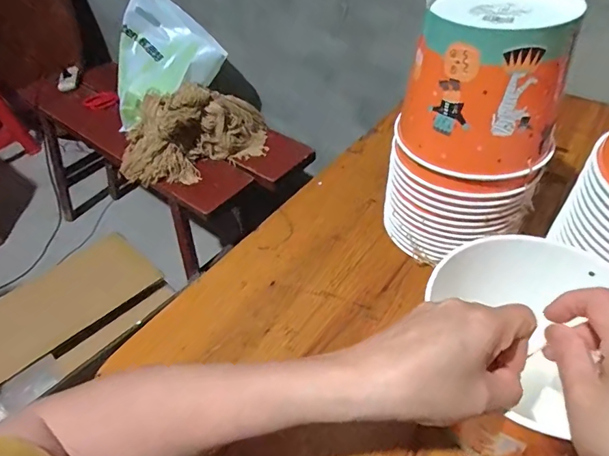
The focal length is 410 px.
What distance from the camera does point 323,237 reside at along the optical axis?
21.83 inches

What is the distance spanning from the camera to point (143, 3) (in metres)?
1.063

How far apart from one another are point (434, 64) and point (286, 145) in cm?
71.6

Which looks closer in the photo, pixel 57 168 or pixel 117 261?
pixel 117 261

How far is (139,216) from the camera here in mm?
1749

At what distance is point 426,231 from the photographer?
47.6 cm

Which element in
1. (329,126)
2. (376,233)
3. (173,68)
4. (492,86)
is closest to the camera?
(492,86)

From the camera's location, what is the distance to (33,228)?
5.541ft

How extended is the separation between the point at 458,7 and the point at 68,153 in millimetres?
2081

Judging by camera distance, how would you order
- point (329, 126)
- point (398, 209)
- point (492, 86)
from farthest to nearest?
point (329, 126) → point (398, 209) → point (492, 86)

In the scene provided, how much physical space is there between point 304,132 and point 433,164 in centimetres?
92.6

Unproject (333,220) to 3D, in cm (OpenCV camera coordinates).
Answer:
(4.0, -1.1, 57.6)

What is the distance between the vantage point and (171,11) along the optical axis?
1.104m

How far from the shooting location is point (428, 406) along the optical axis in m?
0.222

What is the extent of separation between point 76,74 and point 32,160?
899mm

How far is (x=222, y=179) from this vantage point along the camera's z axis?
0.995m

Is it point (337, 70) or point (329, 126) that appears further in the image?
point (329, 126)

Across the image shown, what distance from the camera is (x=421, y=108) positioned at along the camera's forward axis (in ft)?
1.329

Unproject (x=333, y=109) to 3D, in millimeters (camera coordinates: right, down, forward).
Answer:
(85, -351, 1214)

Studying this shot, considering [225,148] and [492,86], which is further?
[225,148]

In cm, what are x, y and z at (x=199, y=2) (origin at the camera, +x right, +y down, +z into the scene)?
(-34.3, -73.6, 133.6)

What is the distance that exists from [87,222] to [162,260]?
37.5 cm

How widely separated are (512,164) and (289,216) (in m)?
0.294
